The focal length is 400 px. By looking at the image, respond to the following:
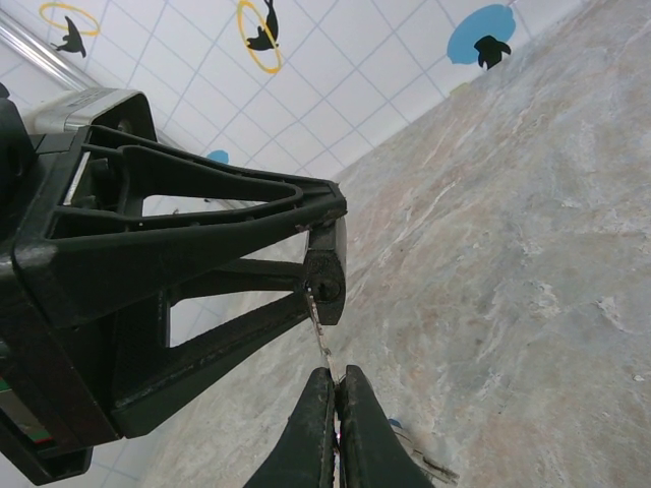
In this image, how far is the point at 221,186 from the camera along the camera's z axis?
0.403 ft

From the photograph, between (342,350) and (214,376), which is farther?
(342,350)

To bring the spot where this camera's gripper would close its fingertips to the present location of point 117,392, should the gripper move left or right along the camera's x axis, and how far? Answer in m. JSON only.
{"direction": "left", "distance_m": 0.059}

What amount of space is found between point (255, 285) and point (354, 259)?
1.059 feet

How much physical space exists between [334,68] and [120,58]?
0.391 metres

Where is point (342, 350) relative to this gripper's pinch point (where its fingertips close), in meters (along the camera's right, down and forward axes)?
(0.010, 0.066, 0.283)

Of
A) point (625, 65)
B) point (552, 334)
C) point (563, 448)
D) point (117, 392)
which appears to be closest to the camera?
point (117, 392)

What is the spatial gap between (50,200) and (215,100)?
2.260ft

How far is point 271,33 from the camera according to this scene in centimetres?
59.0

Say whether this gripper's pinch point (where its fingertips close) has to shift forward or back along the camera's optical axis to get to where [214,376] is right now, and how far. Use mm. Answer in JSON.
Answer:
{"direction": "forward", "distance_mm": 25}

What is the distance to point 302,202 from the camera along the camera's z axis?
120 millimetres

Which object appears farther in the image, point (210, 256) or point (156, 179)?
point (156, 179)

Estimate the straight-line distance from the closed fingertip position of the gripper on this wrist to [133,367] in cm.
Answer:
6.1

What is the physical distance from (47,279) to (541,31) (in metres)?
0.558

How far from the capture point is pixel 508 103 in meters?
0.416

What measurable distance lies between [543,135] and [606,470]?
26.4 centimetres

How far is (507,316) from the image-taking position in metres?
0.260

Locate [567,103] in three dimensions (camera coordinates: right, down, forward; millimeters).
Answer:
(207, -123, 343)

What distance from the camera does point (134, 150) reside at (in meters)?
0.115

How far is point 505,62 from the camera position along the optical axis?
18.79 inches

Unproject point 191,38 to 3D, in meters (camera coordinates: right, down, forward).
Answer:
(-0.220, -0.330, 0.631)

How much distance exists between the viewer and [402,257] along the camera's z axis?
0.393 meters

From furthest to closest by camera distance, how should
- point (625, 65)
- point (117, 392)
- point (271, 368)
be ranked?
point (271, 368)
point (625, 65)
point (117, 392)

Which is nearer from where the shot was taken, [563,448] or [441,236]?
[563,448]

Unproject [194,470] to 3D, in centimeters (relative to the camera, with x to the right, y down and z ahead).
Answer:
(-15.5, 26.0, 45.5)

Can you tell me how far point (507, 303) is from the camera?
26.6cm

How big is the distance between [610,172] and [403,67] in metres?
0.382
